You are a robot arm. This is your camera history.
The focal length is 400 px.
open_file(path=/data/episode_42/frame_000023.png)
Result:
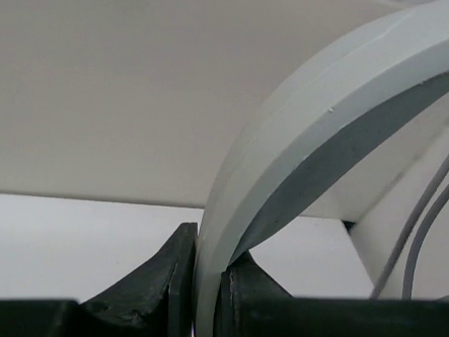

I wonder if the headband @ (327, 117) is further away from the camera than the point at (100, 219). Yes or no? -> No.
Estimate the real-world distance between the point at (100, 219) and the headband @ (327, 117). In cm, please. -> 75.4
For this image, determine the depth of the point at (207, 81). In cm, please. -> 65.8
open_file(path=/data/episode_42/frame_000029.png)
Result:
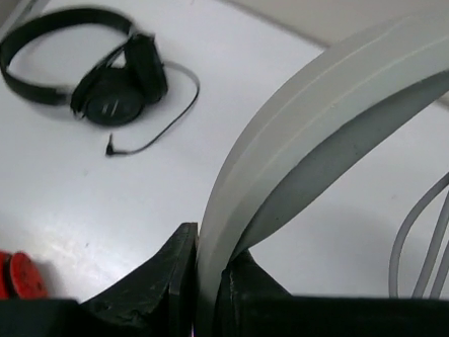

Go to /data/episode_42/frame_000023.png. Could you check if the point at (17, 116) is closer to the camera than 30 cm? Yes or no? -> No.
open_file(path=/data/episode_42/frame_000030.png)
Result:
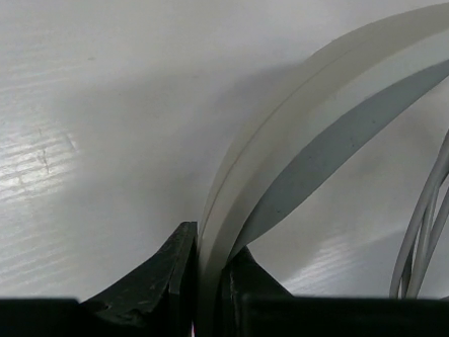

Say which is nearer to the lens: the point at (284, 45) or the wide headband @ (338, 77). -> wide headband @ (338, 77)
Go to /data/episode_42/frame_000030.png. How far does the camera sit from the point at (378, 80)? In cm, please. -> 9.2
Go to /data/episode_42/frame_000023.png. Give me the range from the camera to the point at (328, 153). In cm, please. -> 10.4
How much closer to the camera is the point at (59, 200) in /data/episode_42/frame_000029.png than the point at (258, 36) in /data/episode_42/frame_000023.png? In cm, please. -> 18.1
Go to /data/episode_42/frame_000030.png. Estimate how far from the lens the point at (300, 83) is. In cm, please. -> 10.4
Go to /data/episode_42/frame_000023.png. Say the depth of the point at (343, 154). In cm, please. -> 10.6
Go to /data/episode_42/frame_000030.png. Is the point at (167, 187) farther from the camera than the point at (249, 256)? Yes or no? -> Yes.
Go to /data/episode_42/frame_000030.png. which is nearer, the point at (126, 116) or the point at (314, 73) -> point at (314, 73)
